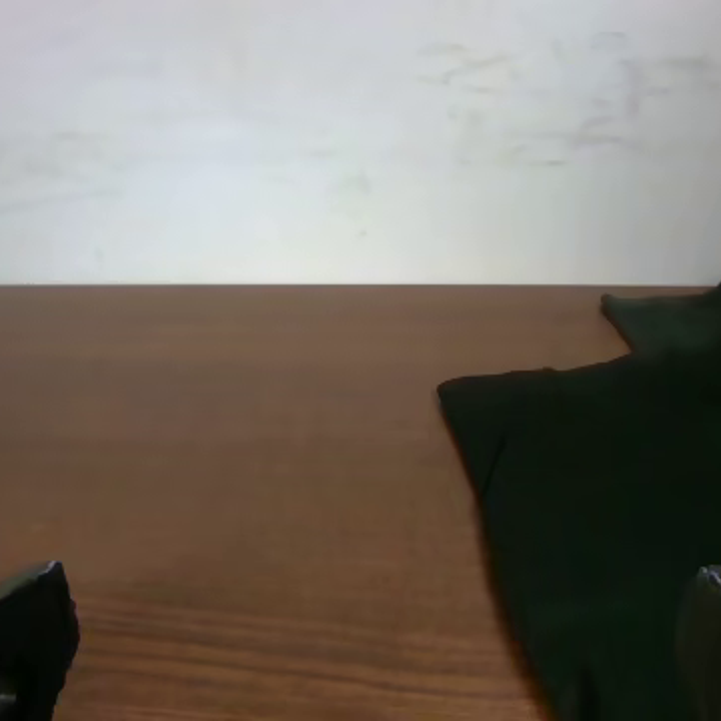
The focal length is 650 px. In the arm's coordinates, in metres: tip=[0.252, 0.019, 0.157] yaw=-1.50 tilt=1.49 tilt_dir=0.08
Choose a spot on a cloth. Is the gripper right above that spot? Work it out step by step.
Cloth: pixel (593, 517)
Going straight down, the gripper lands: below the picture
Offset right in the picture ≈ 0.105 m
Offset up in the picture ≈ 0.192 m
Picture right, in the arm's axes = (cos(yaw), sin(yaw)) = (cos(-1.50), sin(-1.50)) = (0.071, -0.997)
Picture up, in the arm's axes = (-sin(yaw), cos(yaw)) = (0.997, 0.071)
Move = offset right × picture right + offset up × picture up = 0.105 × (0.071, -0.997) + 0.192 × (0.997, 0.071) = (0.199, -0.091) m
Target = tip + move = (0.252, 0.019) + (0.199, -0.091) = (0.451, -0.072) m
Distance to move = √(0.199² + (-0.091)²) = 0.219 m
Lined up (within 0.02 m)? 0.219 ≥ 0.02, so no
